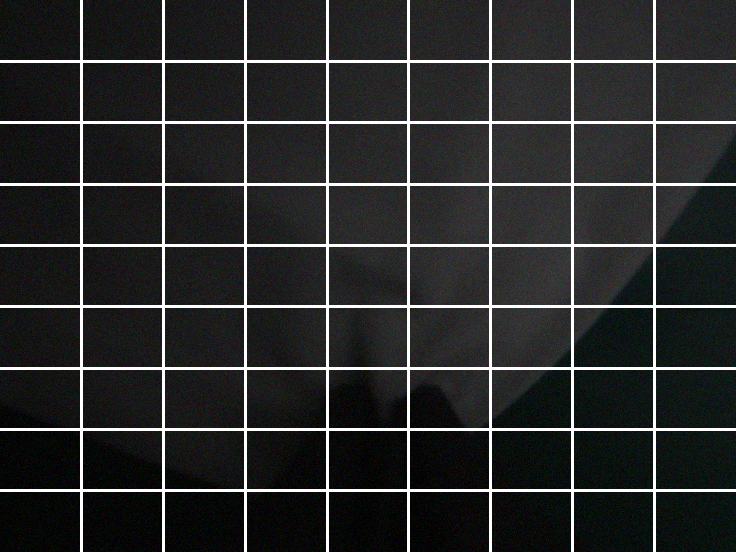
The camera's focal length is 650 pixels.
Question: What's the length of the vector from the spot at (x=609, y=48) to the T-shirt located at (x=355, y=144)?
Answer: About 3.8 cm.

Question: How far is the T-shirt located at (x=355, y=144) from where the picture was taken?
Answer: About 9.5 cm.

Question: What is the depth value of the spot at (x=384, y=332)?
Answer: About 10.2 cm.

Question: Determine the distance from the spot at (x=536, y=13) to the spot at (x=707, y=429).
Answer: About 7.1 cm.

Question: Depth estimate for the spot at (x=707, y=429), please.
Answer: About 10.6 cm.

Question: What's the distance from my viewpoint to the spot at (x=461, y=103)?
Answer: About 9.2 cm.

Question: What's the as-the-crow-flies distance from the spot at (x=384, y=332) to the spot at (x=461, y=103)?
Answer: About 3.7 cm.

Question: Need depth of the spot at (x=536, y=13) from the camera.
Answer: About 8.9 cm.

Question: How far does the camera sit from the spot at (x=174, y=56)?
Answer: About 9.1 cm.

